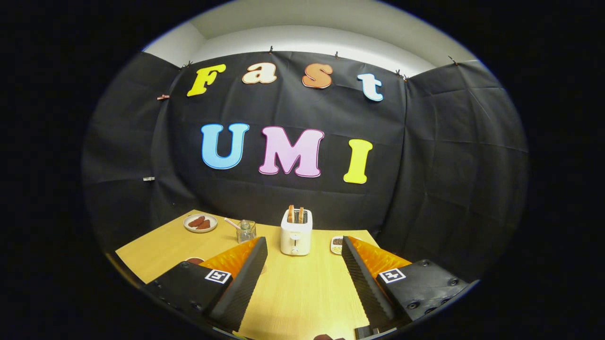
The distance between the lens and the white plate at 200,223 is 26.6 inches.
Looking at the white toaster at 296,232 and pixel 417,263, the one further back is the white toaster at 296,232.
Relative to the camera, pixel 326,204 sits at a depth of 35.5 inches.
Pixel 273,164 is at a depth of 33.7 inches.
In this image, the depth of pixel 378,120 is roughly 34.1 inches.
